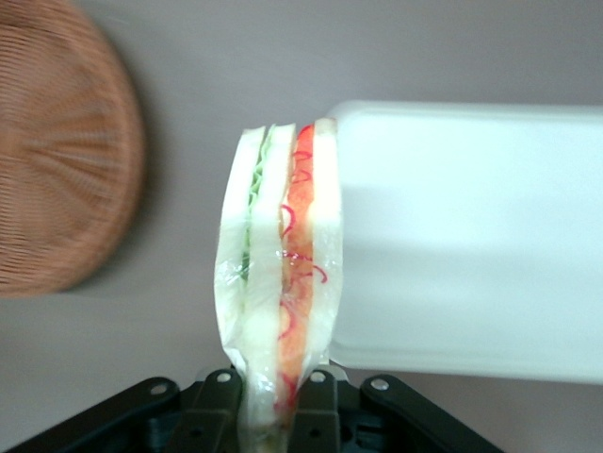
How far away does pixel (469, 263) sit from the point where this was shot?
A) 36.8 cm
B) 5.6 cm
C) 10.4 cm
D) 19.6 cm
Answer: A
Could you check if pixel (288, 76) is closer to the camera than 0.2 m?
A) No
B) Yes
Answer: A
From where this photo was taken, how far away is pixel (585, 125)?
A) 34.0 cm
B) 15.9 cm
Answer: A
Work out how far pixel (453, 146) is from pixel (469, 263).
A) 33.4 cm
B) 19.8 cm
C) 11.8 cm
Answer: C
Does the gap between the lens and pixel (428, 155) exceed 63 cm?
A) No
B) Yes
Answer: A
